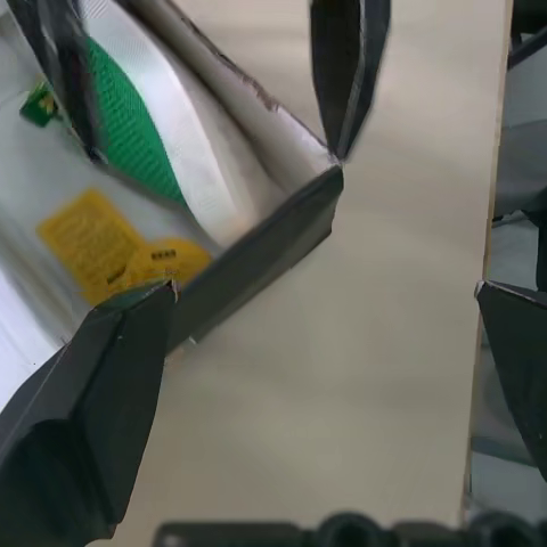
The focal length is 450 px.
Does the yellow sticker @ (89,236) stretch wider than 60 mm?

no

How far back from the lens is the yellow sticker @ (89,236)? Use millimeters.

200 mm.

